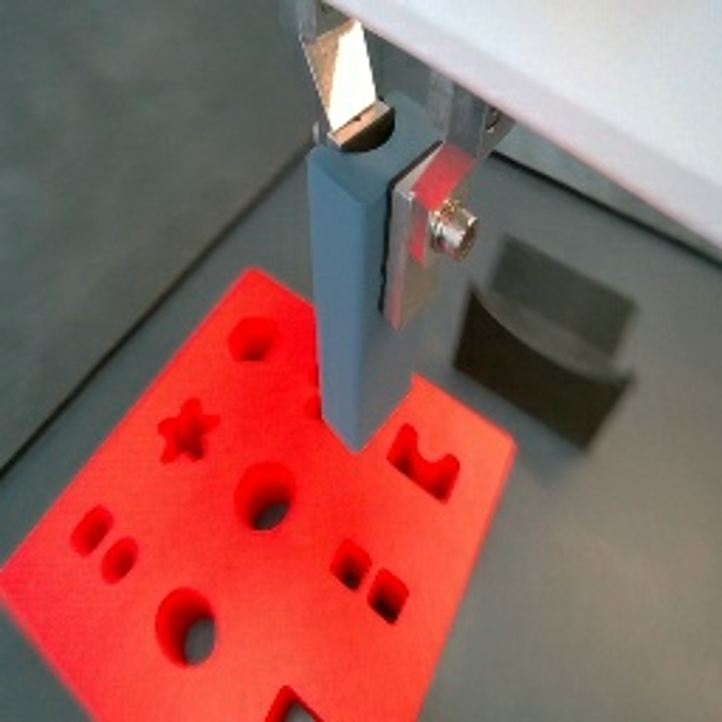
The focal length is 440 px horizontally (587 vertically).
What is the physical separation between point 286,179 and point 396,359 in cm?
36.3

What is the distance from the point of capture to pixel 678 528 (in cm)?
31.4

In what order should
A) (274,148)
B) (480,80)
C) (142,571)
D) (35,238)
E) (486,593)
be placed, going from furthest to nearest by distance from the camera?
(274,148), (35,238), (486,593), (142,571), (480,80)

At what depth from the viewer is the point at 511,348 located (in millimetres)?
329

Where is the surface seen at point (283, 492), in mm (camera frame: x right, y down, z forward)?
(-47, 65, 299)

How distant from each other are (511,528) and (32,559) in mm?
306

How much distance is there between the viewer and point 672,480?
0.331 m

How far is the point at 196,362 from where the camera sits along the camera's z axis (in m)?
0.317

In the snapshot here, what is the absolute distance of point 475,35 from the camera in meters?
0.065

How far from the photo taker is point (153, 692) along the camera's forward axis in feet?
0.735

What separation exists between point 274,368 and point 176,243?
0.179 m

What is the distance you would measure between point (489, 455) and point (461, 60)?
0.243m

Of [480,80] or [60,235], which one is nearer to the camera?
[480,80]

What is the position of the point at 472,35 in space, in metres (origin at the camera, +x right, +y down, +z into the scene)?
(0.018, -0.037, 0.066)

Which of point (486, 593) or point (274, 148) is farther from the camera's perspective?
point (274, 148)

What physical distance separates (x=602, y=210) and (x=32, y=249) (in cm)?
53.6

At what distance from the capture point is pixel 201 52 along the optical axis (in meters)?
0.438

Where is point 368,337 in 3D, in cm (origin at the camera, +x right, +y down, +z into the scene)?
(0.5, -0.7, 14.8)

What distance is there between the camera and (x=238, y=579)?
0.250 m

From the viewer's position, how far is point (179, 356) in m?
0.320

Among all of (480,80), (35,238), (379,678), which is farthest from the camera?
(35,238)

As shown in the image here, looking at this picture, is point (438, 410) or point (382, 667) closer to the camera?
point (382, 667)

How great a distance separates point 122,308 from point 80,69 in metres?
0.152
